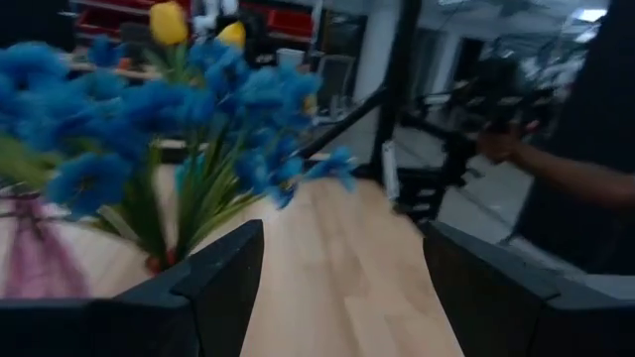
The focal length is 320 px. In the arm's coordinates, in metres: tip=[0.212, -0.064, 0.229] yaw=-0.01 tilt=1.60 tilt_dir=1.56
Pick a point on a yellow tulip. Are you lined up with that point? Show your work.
Yellow tulip: at (169, 26)
Going straight down, the gripper lands: below the picture
Offset right in the picture: about -0.211 m
Offset up in the picture: about 0.333 m
Picture right, in the arm's axes = (cos(yaw), sin(yaw)) = (cos(-0.01), sin(-0.01)) = (1.000, -0.010)
Picture up, in the arm's axes = (-sin(yaw), cos(yaw)) = (0.010, 1.000)
Move = offset right * picture right + offset up * picture up = -0.211 * (1.000, -0.010) + 0.333 * (0.010, 1.000) = (-0.208, 0.335) m
Goal = tip + move = (0.212, -0.064) + (-0.208, 0.335) = (0.004, 0.271) m
Length of the move = sqrt((-0.208)^2 + 0.335^2) = 0.394 m
Lined up (within 0.02 m)? 0.394 >= 0.02, so no
